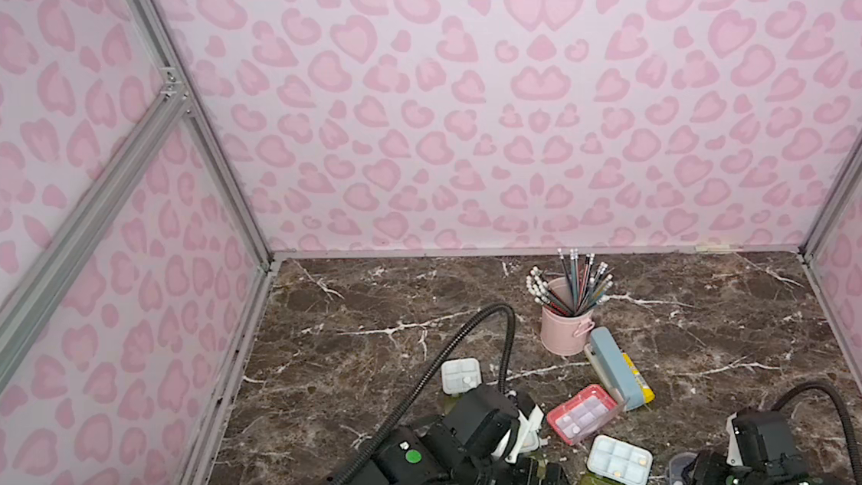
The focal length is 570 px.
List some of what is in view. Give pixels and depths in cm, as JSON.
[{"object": "pink red rectangular pillbox", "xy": [588, 410], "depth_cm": 98.5}, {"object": "grey blue stapler", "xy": [603, 350], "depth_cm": 100.2}, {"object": "yellow glue stick", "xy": [649, 395], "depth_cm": 99.2}]
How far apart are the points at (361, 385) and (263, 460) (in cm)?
19.8
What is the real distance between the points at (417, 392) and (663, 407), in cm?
55.0
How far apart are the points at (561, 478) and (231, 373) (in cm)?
72.9
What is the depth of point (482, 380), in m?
1.02
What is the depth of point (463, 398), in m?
0.60
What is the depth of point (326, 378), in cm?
104.4
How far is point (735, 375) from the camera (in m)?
1.04
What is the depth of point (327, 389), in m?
1.03
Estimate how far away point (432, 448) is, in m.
0.61
